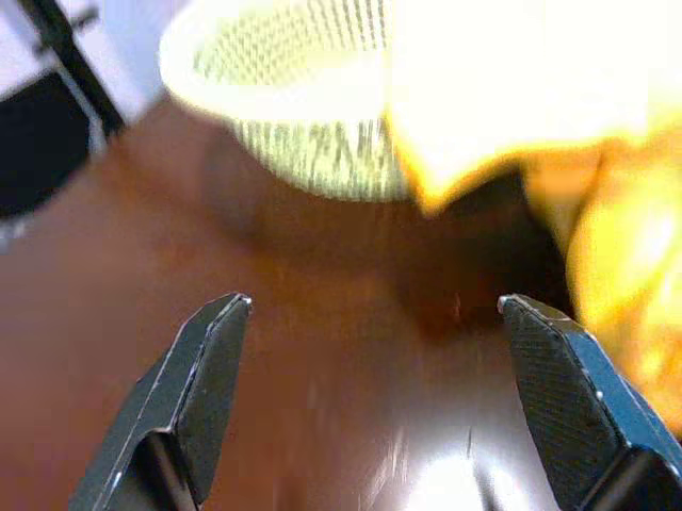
Operator: Camera-to-point 254,69 range? Use a full sentence.
Robot: Relative to the camera, point 254,69 sits at a depth of 33.9 cm.
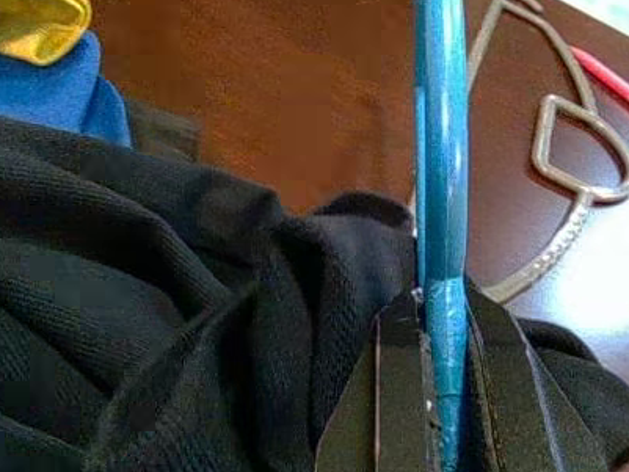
Operator: Camera-to-point 573,250 range? Use a full sentence.
Robot: Relative to the camera, point 573,250 sits at a depth of 29.3 cm.
